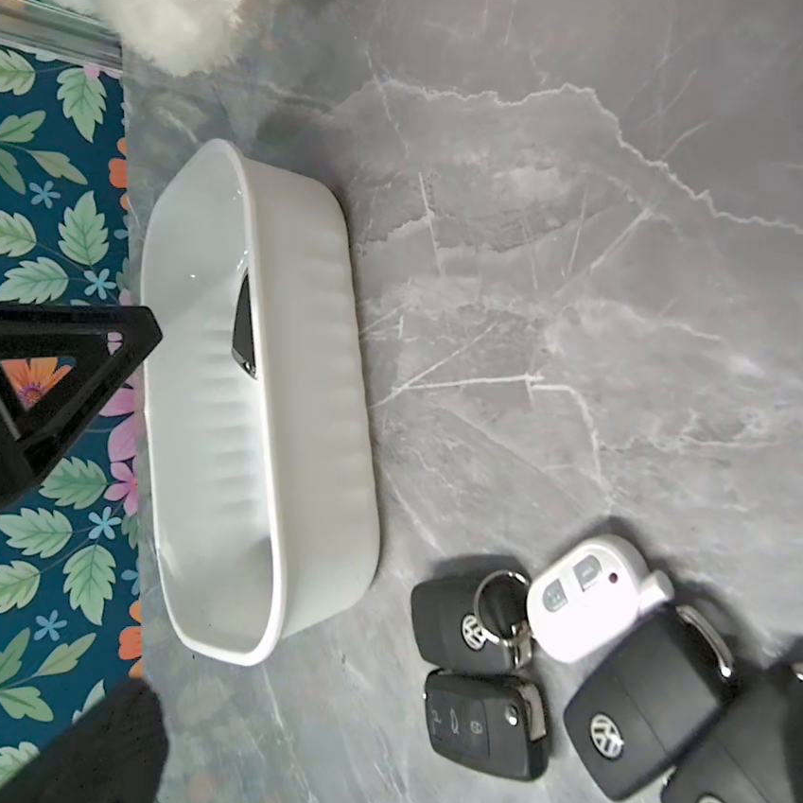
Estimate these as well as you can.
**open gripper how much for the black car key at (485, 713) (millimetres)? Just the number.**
35

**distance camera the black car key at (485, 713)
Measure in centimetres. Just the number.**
25.1

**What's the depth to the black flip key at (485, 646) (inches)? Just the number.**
9.9

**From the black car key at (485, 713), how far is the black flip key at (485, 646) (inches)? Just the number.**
1.0

